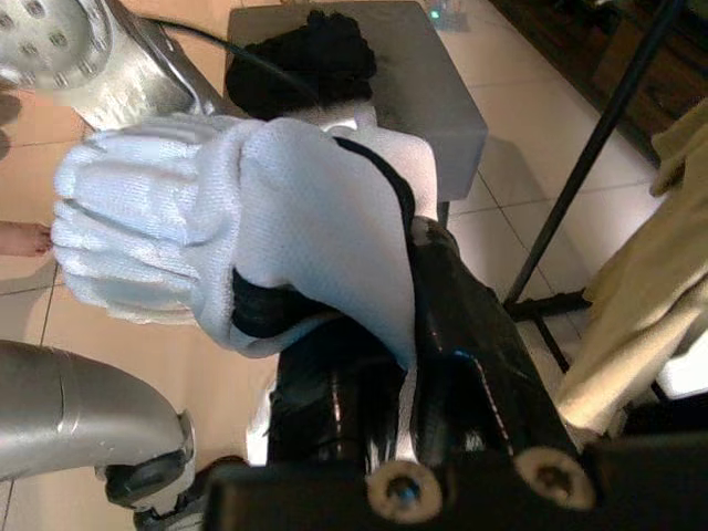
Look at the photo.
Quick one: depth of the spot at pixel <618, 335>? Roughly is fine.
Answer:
0.48 m
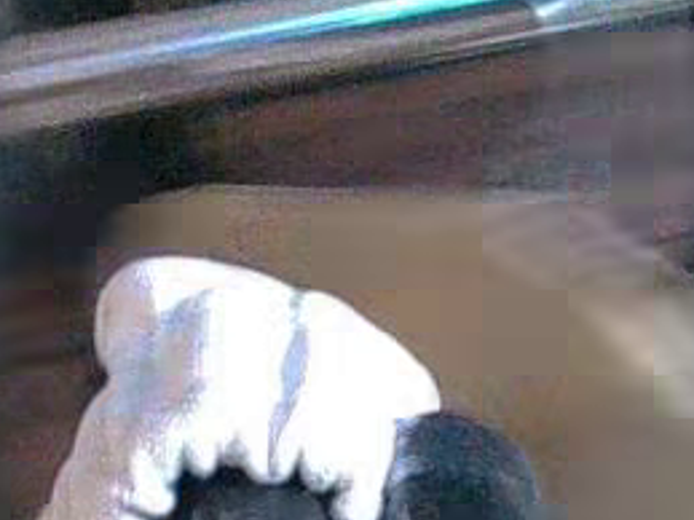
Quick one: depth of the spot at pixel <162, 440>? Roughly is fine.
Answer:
0.07 m
